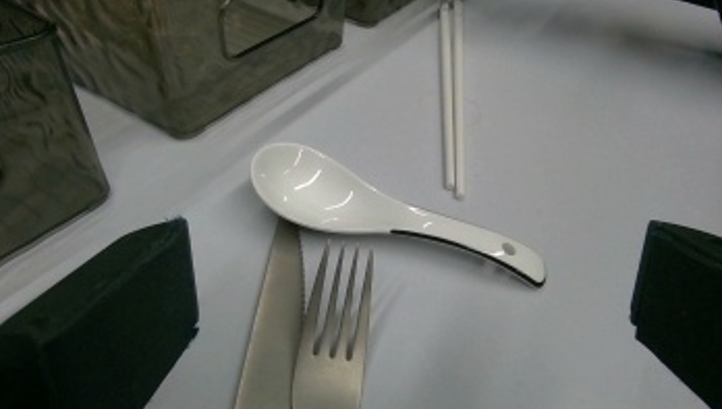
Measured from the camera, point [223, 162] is 23 centimeters away.
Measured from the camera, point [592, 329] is 18 centimeters away.
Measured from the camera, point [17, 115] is 16 centimeters away.
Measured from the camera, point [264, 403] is 15 centimeters away.
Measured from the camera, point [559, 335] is 18 centimeters away.
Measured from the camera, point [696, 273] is 7 centimeters away.
